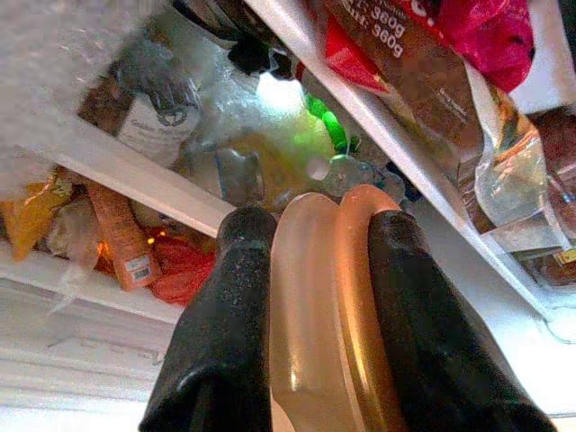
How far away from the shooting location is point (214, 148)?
414mm

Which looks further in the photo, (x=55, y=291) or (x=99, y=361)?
(x=99, y=361)

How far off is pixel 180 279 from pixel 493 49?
1.227 feet

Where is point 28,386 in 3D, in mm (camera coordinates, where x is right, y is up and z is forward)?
(-372, -243, 519)

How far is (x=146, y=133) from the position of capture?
0.296 meters

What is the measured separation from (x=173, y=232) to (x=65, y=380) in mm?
328

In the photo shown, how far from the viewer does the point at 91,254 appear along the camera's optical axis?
375mm

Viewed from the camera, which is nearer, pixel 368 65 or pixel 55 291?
pixel 368 65

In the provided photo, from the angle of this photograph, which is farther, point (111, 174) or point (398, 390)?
point (111, 174)

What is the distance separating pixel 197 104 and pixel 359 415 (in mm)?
328

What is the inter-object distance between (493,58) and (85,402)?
0.677 m

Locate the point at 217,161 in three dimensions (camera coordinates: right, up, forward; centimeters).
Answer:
(-8.3, 6.2, 41.7)

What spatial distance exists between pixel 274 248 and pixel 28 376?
61.1 centimetres

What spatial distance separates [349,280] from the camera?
0.076m

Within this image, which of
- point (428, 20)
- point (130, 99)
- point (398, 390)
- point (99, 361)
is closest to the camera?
point (398, 390)

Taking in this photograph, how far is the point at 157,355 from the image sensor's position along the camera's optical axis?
0.636 meters

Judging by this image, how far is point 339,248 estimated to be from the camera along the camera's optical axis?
0.272 ft

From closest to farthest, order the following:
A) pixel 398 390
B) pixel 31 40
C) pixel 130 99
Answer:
pixel 398 390 → pixel 31 40 → pixel 130 99

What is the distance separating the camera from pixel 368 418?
6.2 centimetres

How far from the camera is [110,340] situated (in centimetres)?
56.6

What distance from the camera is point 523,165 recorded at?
0.206m

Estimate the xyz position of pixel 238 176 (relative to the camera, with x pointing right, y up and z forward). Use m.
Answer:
(-0.062, 0.046, 0.435)

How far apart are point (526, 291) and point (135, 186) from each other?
1.339 feet
